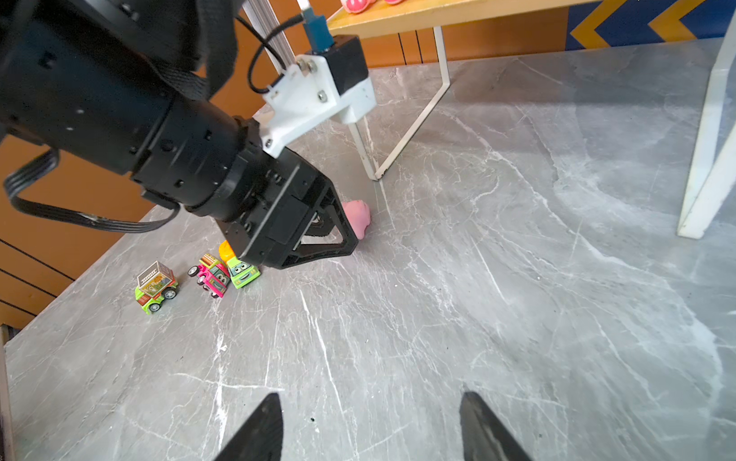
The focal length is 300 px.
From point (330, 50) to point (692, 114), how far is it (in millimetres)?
329

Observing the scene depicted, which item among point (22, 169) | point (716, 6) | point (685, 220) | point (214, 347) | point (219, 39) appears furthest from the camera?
point (716, 6)

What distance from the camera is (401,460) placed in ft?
0.635

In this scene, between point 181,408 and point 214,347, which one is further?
point 214,347

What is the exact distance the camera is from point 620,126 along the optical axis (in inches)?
11.57

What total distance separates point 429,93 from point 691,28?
308 mm

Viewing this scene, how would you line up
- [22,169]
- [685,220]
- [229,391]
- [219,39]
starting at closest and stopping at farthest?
[219,39] < [22,169] < [685,220] < [229,391]

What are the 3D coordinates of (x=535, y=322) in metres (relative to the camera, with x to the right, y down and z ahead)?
(0.119, 0.061, 0.214)

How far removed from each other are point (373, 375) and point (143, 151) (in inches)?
7.81

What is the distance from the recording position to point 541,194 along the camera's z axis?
279mm

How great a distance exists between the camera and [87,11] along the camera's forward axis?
109mm

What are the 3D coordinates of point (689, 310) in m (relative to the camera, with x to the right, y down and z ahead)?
(0.201, 0.047, 0.187)

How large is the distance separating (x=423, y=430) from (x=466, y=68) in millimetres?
465

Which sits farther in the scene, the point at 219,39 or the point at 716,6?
the point at 716,6

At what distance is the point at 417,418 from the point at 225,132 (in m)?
0.207

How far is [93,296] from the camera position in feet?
1.505

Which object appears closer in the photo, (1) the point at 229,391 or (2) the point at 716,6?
(1) the point at 229,391

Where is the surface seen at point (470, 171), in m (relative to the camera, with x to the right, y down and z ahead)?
(0.112, -0.060, 0.330)

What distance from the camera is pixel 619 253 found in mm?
223

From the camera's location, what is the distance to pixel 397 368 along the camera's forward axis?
0.230m

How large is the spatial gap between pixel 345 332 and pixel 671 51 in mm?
450

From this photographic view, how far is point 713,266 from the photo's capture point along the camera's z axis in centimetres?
19.6

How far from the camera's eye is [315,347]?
267mm
